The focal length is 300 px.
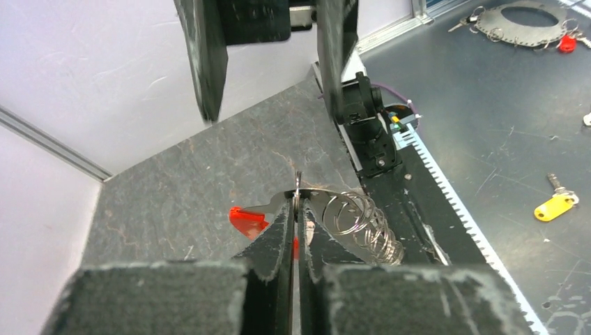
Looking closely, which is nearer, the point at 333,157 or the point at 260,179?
the point at 333,157

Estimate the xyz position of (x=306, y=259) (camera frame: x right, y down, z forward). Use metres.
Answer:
(0.002, 0.024, 0.080)

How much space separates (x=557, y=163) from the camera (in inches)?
17.30

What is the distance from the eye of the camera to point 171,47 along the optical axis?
69.7 centimetres

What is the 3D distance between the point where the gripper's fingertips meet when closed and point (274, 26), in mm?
107

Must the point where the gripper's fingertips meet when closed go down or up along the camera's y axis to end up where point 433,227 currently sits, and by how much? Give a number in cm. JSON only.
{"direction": "down", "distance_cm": 7.1}

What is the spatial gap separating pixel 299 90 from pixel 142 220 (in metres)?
0.507

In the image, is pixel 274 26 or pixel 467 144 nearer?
pixel 274 26

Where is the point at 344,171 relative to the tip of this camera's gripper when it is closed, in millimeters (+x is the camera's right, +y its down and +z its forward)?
(88, -13, 435)

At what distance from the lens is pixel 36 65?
666 mm

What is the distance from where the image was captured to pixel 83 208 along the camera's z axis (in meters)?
0.836

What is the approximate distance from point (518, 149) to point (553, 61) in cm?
20.1

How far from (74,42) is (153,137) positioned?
0.982 ft

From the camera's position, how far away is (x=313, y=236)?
0.323 ft

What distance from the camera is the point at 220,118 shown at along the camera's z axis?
86.7cm

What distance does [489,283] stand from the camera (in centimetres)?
3.2

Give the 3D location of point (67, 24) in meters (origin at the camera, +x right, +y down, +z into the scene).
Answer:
(-0.483, -0.297, 0.618)

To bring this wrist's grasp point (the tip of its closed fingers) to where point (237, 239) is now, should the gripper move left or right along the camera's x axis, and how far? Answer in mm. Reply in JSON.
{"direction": "left", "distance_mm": 122}

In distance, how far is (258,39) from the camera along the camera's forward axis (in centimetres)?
18.2

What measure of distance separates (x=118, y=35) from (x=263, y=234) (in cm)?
74.3

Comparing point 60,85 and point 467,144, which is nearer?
point 467,144

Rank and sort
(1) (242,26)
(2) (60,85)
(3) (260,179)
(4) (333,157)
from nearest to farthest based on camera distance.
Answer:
(1) (242,26) → (4) (333,157) → (3) (260,179) → (2) (60,85)

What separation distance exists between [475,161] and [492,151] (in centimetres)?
3.2

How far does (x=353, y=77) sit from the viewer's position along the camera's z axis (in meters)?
0.488

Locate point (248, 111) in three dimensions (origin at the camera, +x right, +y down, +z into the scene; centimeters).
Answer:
(-13.9, -15.3, 80.9)

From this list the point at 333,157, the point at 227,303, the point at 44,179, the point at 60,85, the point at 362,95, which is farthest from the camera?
the point at 44,179

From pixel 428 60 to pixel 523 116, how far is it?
23.6 centimetres
